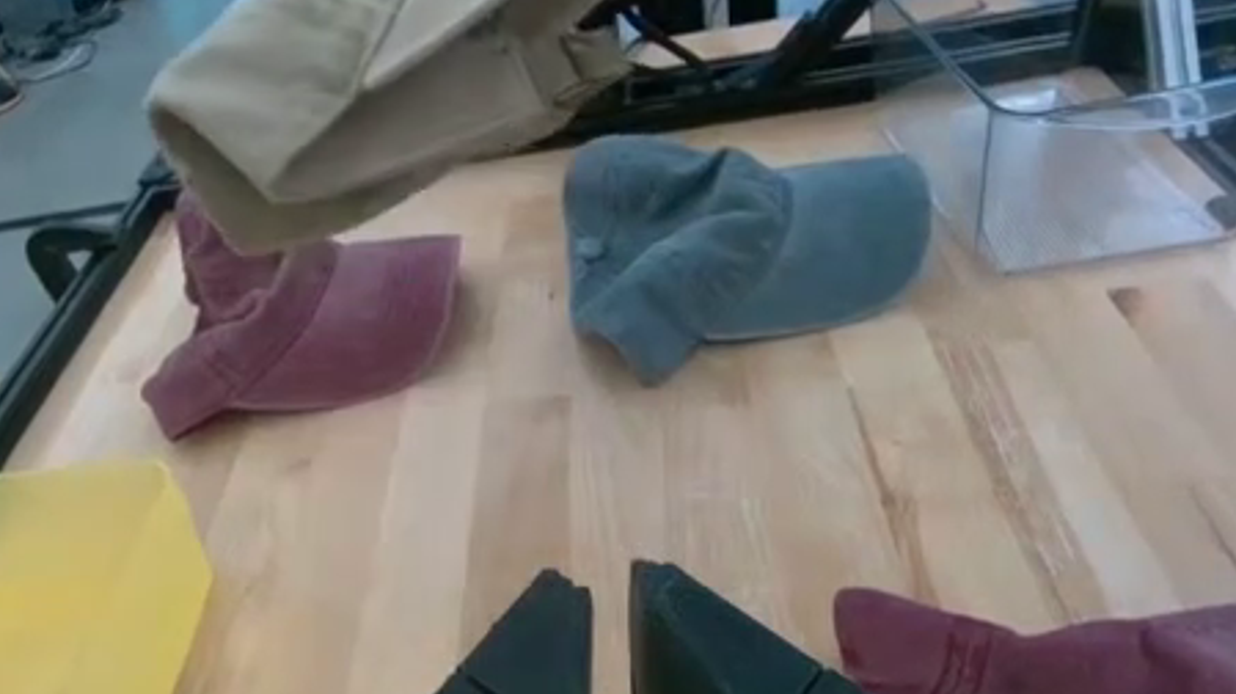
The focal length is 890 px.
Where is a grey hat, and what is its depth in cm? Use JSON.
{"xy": [733, 251], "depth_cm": 47.6}
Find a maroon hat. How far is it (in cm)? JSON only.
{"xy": [323, 315], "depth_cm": 50.8}
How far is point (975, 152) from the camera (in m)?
0.454
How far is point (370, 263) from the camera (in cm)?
53.2
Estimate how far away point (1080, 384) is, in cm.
41.9
